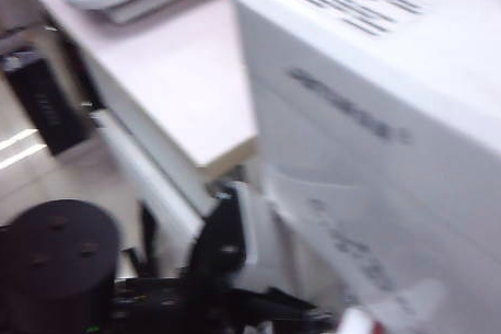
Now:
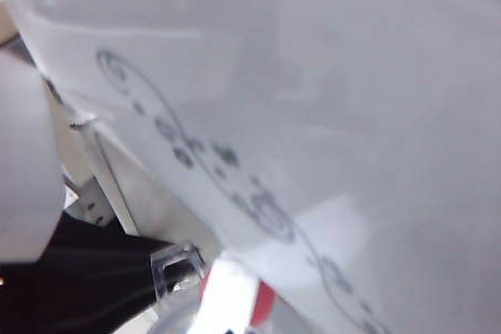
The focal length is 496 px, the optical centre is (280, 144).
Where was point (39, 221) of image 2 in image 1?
[272, 275]
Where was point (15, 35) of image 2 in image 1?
[237, 167]
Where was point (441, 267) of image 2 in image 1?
[443, 295]
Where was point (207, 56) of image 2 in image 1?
[360, 209]
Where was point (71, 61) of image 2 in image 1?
[296, 200]
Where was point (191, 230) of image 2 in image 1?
[338, 304]
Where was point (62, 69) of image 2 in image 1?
[289, 202]
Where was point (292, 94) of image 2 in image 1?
[389, 226]
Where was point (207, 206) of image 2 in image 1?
[353, 275]
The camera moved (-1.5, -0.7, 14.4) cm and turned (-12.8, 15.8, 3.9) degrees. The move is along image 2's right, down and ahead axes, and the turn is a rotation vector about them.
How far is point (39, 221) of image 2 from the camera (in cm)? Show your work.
In image 1: (272, 275)
Lens distortion: small
Without the rotation = (272, 275) rotated by (12.8, -15.8, -3.9) degrees = (139, 169)
Parallax in x = 139 - 39 = 100 px
Pixels from centre = 139 - 280 = -141 px
Depth = (focal length * move right - pixels from centre * move ahead) / parallax = (496 * (-1.5) - (-141) * 14.4) / 100 = (-744 - (-2030.4)) / 100 = 1286.4 / 100 = 12.9 cm
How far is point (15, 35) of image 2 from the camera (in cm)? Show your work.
In image 1: (237, 167)
Lens distortion: small
Without the rotation = (237, 167) rotated by (12.8, -15.8, -3.9) degrees = (88, 61)
Parallax in x = 88 - 15 = 73 px
Pixels from centre = 88 - 280 = -192 px
Depth = (focal length * move right - pixels from centre * move ahead) / parallax = (496 * (-1.5) - (-192) * 14.4) / 73 = (-744 - (-2764.8)) / 73 = 2020.8 / 73 = 27.7 cm
